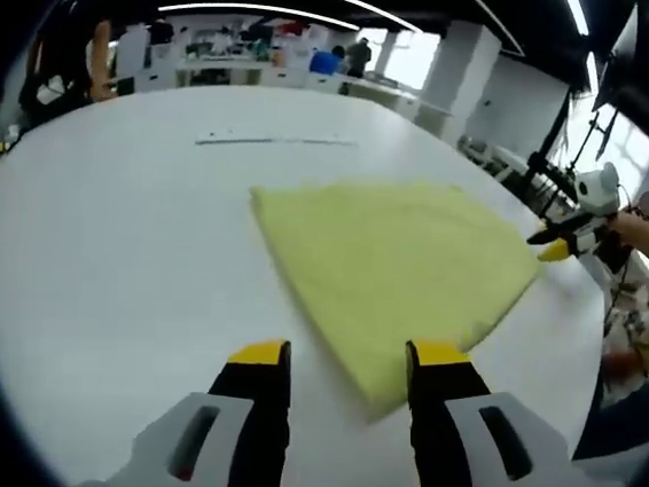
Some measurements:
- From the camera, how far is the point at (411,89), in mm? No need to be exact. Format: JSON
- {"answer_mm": 4113}
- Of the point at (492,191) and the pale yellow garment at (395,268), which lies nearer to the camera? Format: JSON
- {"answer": "pale yellow garment at (395,268)"}
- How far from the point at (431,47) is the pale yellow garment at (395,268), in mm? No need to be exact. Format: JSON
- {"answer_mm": 5684}
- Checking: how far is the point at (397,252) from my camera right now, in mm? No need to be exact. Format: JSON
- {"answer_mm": 214}
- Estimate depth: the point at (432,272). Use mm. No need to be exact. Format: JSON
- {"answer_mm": 206}
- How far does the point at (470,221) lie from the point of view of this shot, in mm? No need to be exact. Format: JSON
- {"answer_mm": 303}
